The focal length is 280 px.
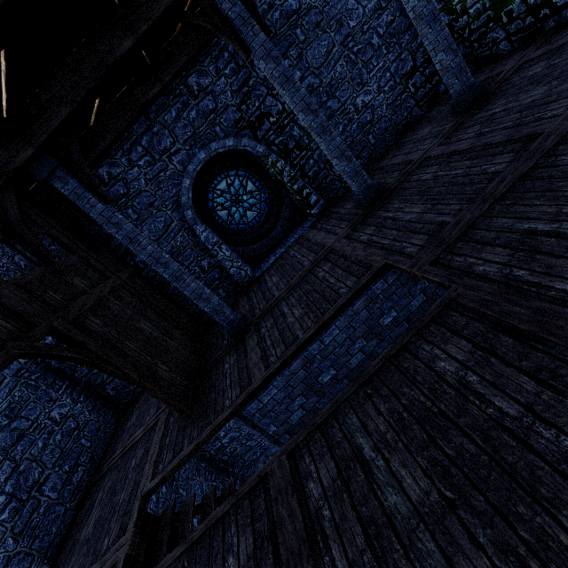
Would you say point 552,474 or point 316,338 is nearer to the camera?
point 552,474

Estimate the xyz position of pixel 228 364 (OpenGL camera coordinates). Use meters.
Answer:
(-1.27, -1.84, -6.50)

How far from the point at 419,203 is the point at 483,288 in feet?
9.46

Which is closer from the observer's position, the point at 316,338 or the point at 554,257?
the point at 554,257

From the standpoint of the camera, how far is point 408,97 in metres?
9.12

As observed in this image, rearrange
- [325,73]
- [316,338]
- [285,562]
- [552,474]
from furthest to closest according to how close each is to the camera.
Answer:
[325,73]
[316,338]
[285,562]
[552,474]

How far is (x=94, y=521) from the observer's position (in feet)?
19.1

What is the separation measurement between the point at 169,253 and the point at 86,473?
639 cm

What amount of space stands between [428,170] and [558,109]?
210 centimetres

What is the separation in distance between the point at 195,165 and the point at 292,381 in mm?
6746

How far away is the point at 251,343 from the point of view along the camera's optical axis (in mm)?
6297

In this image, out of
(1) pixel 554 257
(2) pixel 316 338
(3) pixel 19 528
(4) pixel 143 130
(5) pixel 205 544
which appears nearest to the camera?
(1) pixel 554 257

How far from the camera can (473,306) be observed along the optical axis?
3000mm

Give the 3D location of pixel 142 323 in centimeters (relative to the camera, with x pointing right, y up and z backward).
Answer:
(-338, -94, -677)

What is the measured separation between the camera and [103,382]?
9609mm

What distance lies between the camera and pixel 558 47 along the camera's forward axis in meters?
5.82

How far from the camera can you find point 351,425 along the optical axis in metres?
3.09

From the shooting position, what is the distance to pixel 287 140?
8.74 meters

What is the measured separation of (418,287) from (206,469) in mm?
10647

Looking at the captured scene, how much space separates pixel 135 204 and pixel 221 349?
4980 mm

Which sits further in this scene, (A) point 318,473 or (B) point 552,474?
(A) point 318,473

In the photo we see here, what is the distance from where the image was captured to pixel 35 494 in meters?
6.43

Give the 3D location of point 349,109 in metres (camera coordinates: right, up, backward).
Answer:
(2.03, 5.44, -8.86)
